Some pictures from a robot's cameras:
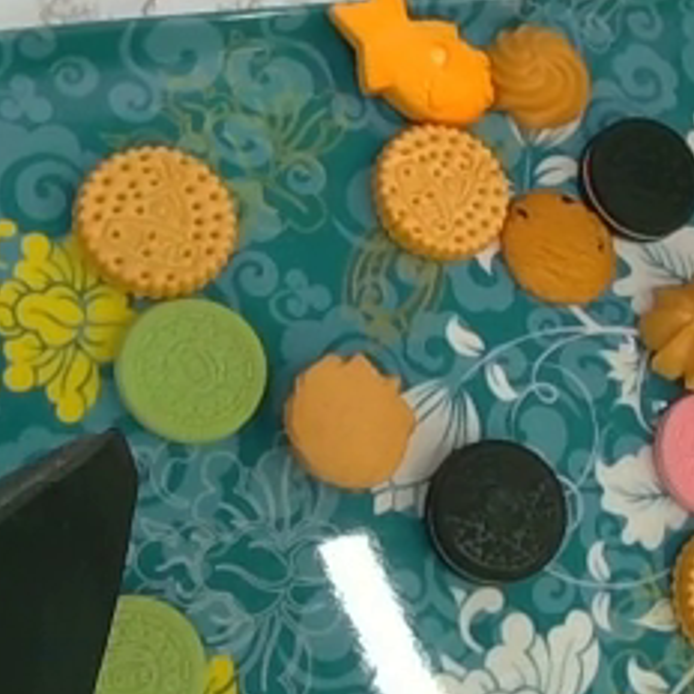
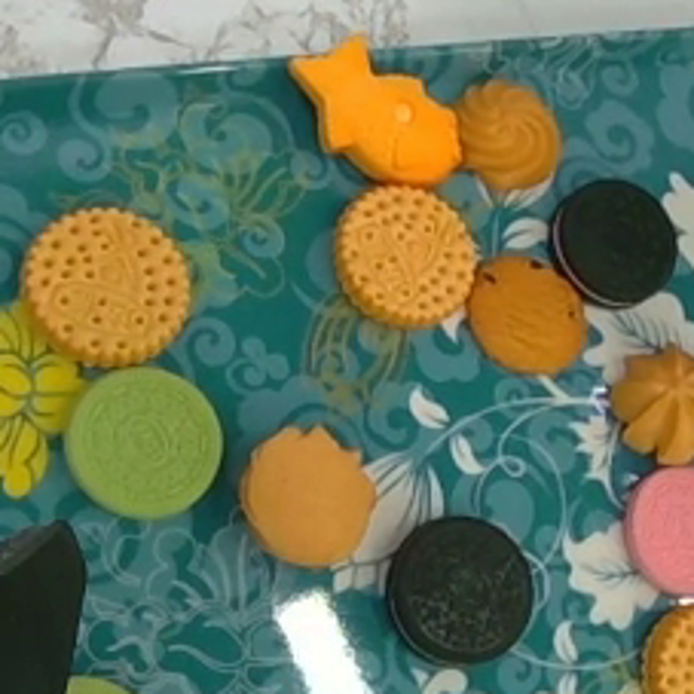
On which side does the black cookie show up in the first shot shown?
Right.
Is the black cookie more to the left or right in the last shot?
Right.
